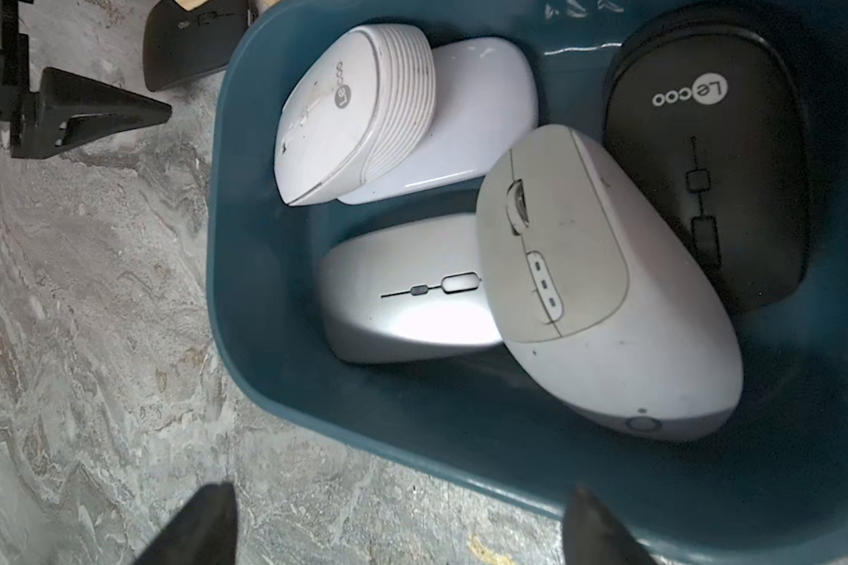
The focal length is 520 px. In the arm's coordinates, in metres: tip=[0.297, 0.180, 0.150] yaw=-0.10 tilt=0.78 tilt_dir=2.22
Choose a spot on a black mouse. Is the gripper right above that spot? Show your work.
Black mouse: at (707, 140)
Going straight down, the gripper lands at: (561, 396)
Offset right in the picture ≈ 0.044 m
Offset up in the picture ≈ 0.080 m
Picture right, in the arm's axes = (cos(yaw), sin(yaw)) = (cos(-0.10), sin(-0.10)) = (0.995, -0.100)
Picture up, in the arm's axes = (-sin(yaw), cos(yaw)) = (0.100, 0.995)
Move = offset right × picture right + offset up × picture up = 0.044 × (0.995, -0.100) + 0.080 × (0.100, 0.995) = (0.052, 0.075) m
Target = tip + move = (0.297, 0.180) + (0.052, 0.075) = (0.349, 0.255) m
Length of the move = √(0.052² + 0.075²) = 0.091 m
Lined up (within 0.02 m)? 0.091 ≥ 0.02, so no
